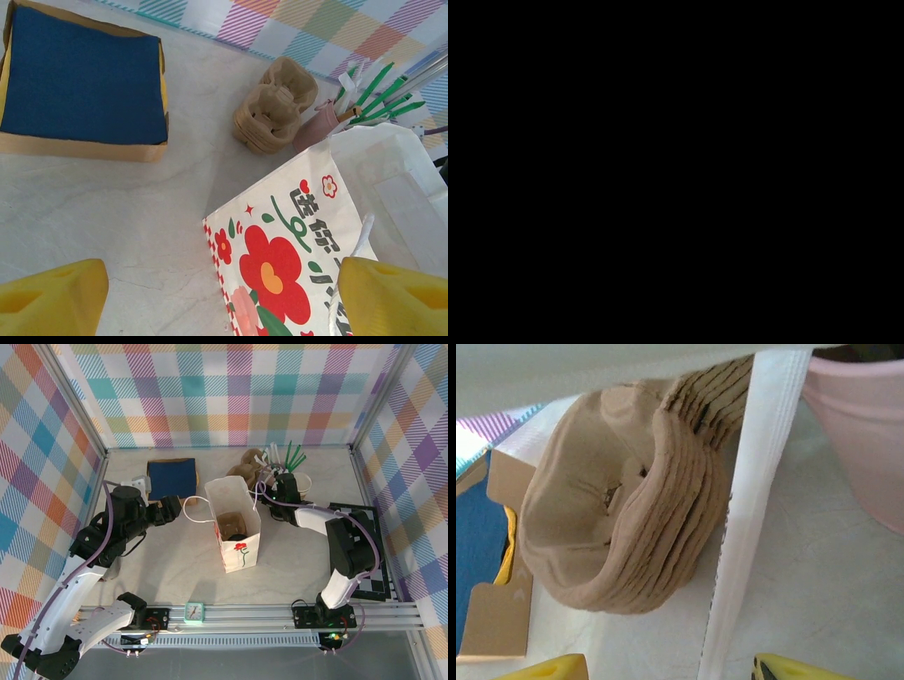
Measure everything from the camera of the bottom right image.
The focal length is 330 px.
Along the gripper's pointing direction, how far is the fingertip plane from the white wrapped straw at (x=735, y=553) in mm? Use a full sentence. Along where the gripper points, the separation between its tips and the white wrapped straw at (x=735, y=553) is 17 millimeters.
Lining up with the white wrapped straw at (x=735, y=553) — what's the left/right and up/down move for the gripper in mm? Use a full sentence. The sideways and vertical offset from the gripper's axis to the white wrapped straw at (x=735, y=553) is 19 millimeters right and 28 millimeters up.
